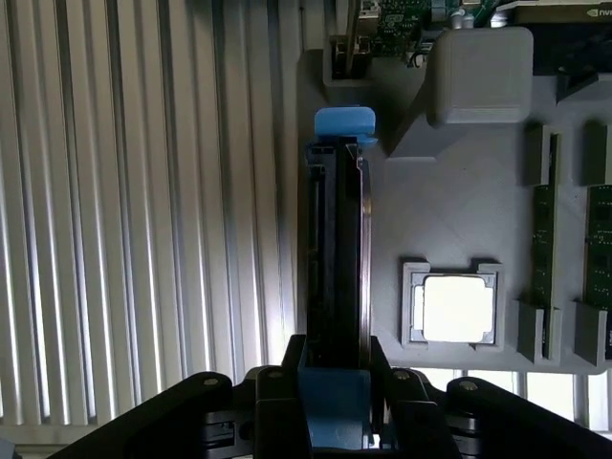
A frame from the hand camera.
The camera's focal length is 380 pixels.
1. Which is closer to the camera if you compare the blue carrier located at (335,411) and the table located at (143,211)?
The blue carrier, I think.
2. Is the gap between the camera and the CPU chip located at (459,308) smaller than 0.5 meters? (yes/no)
Yes.
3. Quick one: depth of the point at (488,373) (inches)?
I'd estimate 10.2 inches.
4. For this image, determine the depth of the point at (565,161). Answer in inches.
Roughly 8.9 inches from the viewpoint.
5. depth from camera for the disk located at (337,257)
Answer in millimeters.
About 127 millimeters from the camera.
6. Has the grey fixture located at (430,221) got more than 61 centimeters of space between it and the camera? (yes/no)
No.
